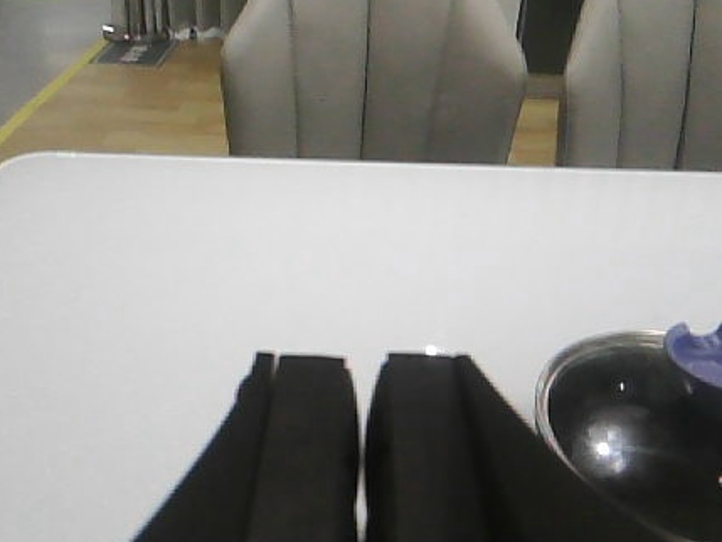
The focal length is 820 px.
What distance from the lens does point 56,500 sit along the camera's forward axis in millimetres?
494

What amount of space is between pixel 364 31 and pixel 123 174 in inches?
24.08

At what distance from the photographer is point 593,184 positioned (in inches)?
35.53

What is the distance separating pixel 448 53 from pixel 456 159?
172 mm

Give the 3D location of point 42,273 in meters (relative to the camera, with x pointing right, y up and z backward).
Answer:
(-0.267, -0.002, -0.699)

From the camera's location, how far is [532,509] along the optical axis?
0.078m

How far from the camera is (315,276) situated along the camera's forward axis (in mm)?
713

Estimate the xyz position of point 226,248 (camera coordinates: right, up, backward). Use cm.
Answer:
(-12.2, 2.1, -74.7)

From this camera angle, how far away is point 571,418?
1.438 ft

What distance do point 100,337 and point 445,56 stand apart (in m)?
0.856

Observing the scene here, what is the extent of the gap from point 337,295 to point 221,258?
0.117 meters

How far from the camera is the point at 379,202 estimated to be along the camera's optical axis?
2.755ft

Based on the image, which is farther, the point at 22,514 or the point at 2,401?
the point at 2,401

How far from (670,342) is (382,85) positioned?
101.5 centimetres

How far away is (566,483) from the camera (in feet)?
0.274

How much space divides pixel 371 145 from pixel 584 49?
0.383m

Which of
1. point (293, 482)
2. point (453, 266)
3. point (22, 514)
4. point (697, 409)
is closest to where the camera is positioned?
point (293, 482)

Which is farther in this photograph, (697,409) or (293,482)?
(697,409)

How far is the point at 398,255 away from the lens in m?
0.752

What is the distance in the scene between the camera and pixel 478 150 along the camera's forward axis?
4.336 feet

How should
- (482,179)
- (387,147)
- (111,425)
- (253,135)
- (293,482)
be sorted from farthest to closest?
1. (387,147)
2. (253,135)
3. (482,179)
4. (111,425)
5. (293,482)

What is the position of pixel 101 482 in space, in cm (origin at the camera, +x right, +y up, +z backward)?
(-15.5, -12.5, -50.7)

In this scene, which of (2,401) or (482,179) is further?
(482,179)
